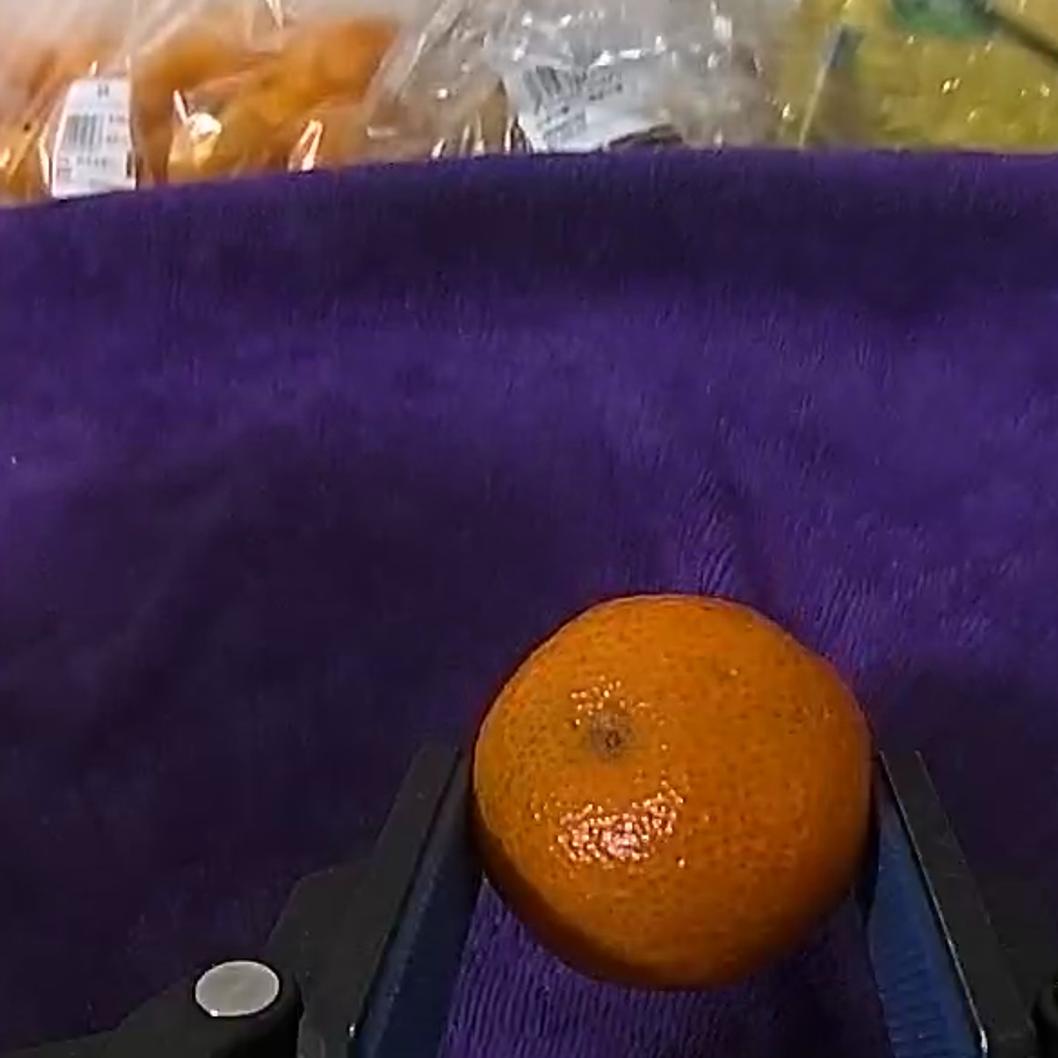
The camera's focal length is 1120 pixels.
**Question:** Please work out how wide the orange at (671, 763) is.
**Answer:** 1.5 in

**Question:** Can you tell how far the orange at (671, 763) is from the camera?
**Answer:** 3.9 in

